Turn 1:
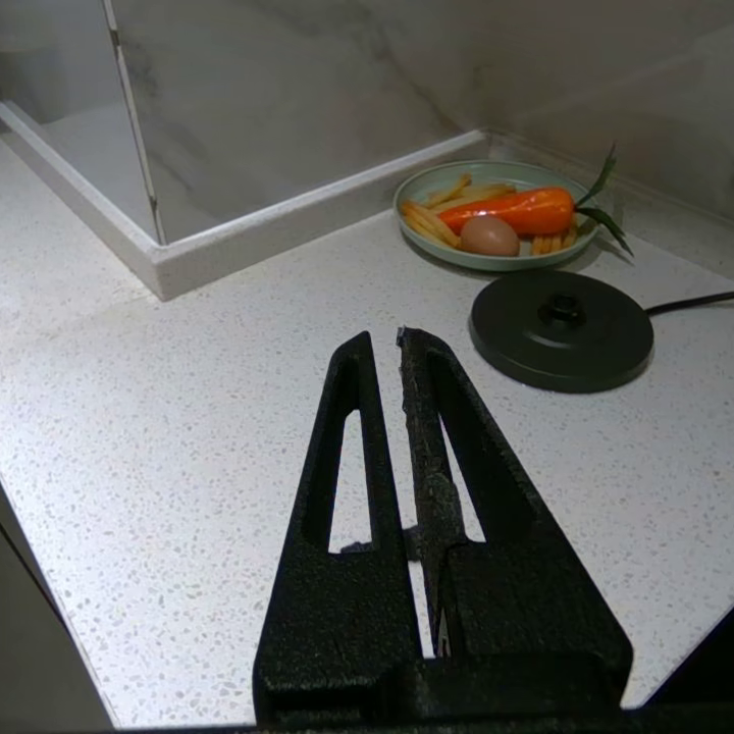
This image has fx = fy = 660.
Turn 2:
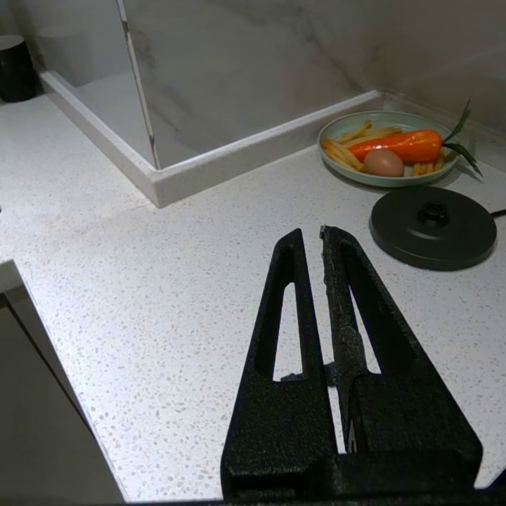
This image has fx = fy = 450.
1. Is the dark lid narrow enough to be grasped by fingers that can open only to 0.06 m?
Nope
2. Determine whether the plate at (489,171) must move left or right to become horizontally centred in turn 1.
Left
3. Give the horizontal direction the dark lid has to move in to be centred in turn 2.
Left
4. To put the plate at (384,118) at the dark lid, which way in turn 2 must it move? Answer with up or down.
Down
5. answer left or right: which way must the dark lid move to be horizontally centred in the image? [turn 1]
Left
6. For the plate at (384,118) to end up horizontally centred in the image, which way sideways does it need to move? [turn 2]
Left
